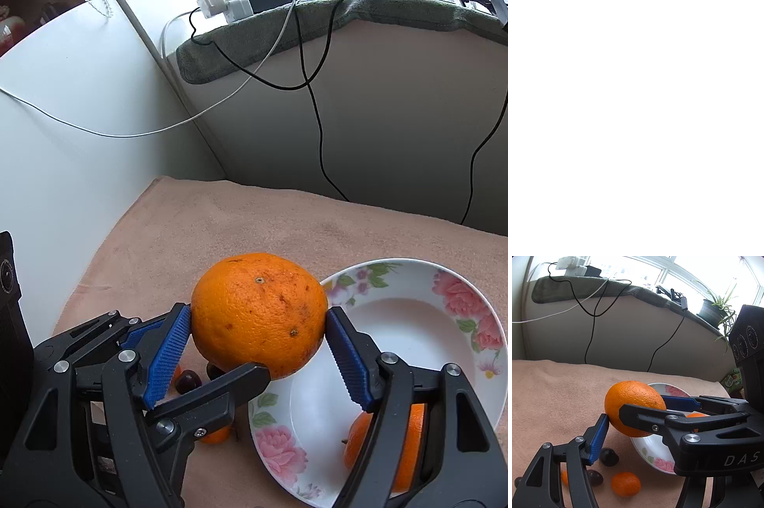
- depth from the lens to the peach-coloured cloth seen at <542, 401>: 0.15 m
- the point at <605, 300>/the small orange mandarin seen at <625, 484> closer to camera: the small orange mandarin seen at <625, 484>
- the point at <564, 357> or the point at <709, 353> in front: the point at <564, 357>
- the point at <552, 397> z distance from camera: 0.17 m
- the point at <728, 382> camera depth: 0.72 m
